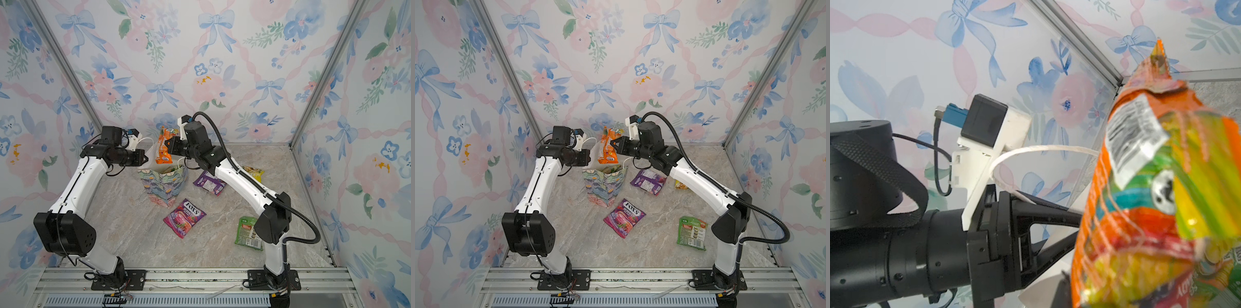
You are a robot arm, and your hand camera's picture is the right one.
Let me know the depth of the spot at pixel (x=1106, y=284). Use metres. 0.065 metres
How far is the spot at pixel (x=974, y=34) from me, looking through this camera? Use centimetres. 57.3 centimetres
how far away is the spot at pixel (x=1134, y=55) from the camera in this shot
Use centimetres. 61.8 centimetres
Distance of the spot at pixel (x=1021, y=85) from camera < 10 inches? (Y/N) N
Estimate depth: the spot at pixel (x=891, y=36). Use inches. 20.1 inches
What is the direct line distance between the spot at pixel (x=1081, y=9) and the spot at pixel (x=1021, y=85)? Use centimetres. 20.5 centimetres
